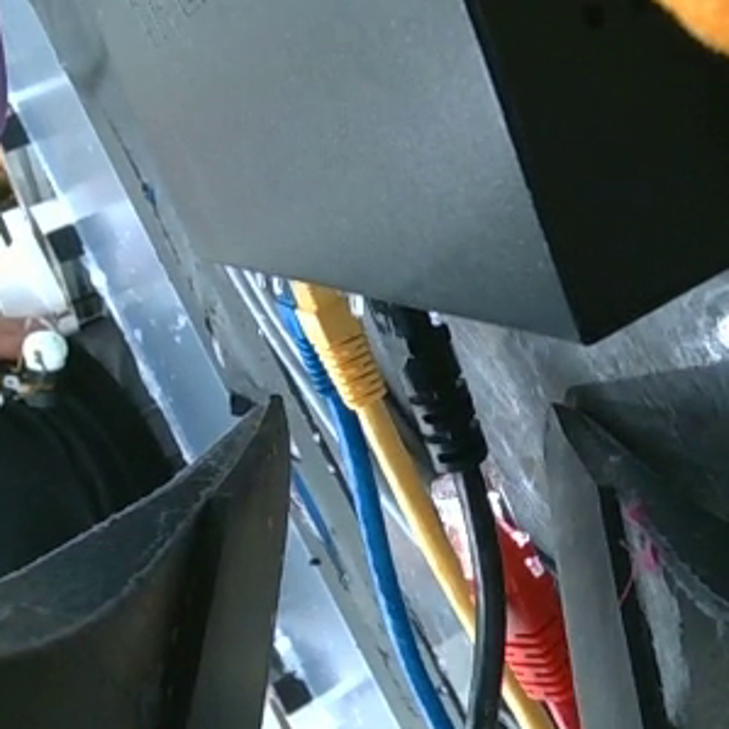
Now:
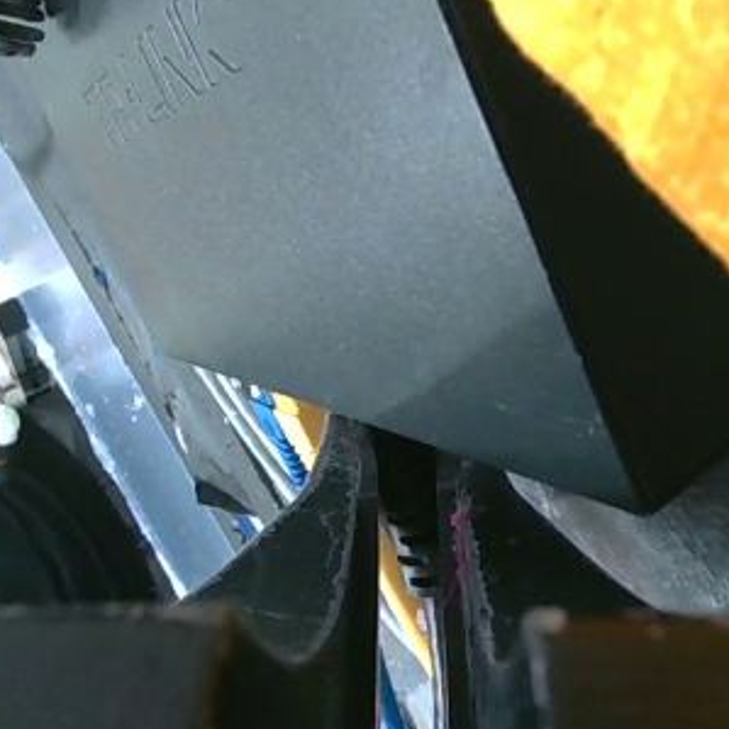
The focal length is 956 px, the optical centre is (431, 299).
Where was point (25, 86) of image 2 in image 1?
[81, 0]
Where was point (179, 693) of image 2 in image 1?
on the gripper
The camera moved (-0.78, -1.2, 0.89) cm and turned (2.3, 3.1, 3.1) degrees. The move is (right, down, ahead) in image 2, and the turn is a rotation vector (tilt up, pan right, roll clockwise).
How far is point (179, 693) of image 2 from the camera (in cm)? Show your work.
Match in image 1: it moves with the camera, so can't triangulate
Estimated depth: about 3.2 cm
